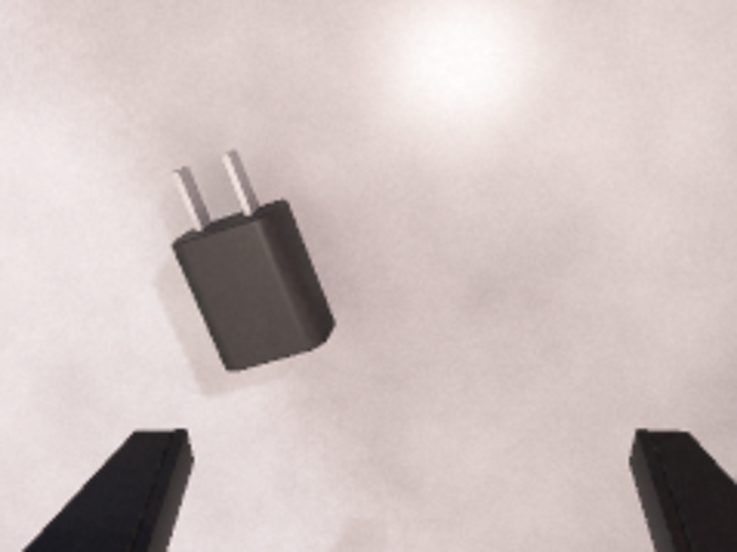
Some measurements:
**Question:** How far back from the lens is pixel column 242, row 242?
a. 31 cm
b. 99 cm
c. 17 cm
d. 55 cm
**Answer:** c. 17 cm

**Question:** What's the camera's distance to the plug near column 251, row 276?
a. 43 cm
b. 11 cm
c. 28 cm
d. 18 cm
**Answer:** d. 18 cm

**Question:** What is the depth value of the tray near column 420, row 23?
a. 64 cm
b. 9 cm
c. 17 cm
d. 33 cm
**Answer:** c. 17 cm

